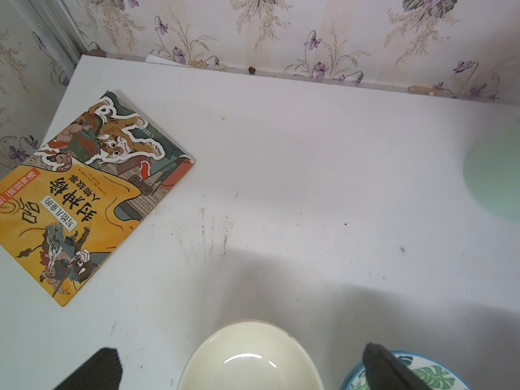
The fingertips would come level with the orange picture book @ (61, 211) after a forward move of 23 centimeters.
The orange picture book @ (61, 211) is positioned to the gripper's left.
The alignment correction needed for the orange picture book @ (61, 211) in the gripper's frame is 23 centimeters to the left and 6 centimeters down.
